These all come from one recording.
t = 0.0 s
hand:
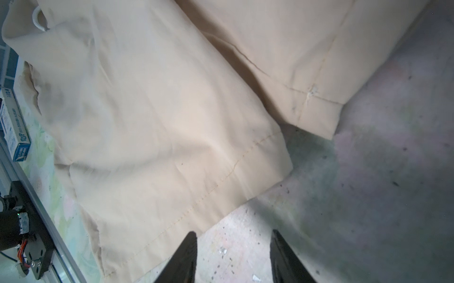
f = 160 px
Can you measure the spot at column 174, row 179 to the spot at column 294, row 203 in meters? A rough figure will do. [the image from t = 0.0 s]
0.10
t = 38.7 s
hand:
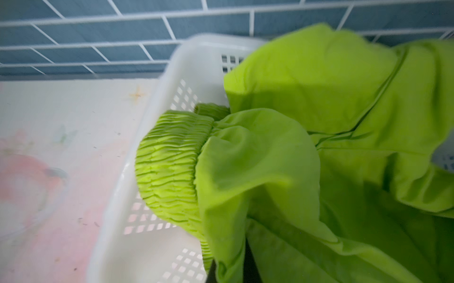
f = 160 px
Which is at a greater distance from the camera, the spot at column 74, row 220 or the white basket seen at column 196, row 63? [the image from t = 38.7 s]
spot at column 74, row 220
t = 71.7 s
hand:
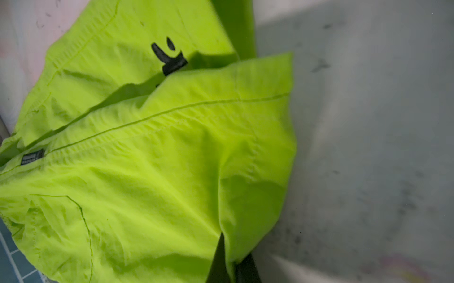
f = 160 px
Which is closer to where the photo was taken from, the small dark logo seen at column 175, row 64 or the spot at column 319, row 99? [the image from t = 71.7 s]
spot at column 319, row 99
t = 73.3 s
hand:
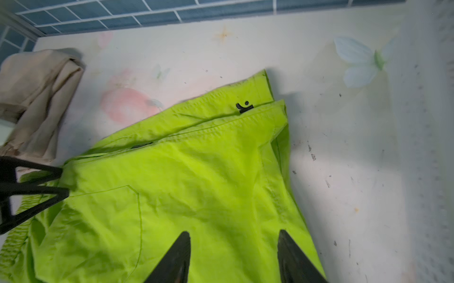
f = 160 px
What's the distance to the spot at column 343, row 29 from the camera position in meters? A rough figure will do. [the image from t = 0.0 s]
0.09
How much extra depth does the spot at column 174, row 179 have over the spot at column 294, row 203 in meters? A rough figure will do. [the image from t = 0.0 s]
0.03
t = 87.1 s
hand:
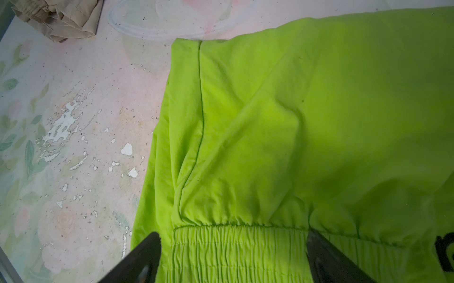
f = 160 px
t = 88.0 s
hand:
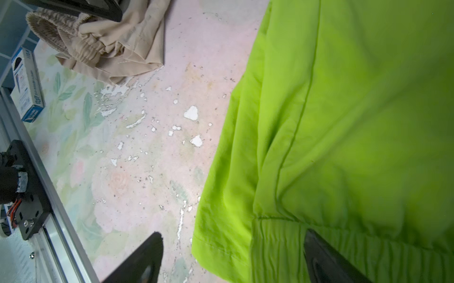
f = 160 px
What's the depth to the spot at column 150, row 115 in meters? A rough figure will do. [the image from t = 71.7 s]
0.10
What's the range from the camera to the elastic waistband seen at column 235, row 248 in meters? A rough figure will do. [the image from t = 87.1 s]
0.14
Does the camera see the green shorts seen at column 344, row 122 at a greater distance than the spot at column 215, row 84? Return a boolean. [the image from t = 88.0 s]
False
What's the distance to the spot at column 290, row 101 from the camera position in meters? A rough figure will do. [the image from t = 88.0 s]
0.14
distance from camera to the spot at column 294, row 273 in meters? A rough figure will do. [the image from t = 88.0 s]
0.11
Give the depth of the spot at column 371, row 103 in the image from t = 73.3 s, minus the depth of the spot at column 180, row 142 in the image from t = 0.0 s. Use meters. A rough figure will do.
0.07
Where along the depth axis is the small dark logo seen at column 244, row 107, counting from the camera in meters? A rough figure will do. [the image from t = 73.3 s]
0.25
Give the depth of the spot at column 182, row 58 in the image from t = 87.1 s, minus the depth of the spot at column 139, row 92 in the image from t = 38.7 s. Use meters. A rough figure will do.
-0.09
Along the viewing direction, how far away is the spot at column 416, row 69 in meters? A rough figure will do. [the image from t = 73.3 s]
0.21
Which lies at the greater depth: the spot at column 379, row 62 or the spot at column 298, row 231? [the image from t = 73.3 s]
spot at column 379, row 62
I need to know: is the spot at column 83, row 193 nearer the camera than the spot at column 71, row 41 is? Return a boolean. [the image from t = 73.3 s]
True
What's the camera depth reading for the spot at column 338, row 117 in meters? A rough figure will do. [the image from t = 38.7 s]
0.19
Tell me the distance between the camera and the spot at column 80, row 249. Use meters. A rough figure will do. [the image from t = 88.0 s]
0.24
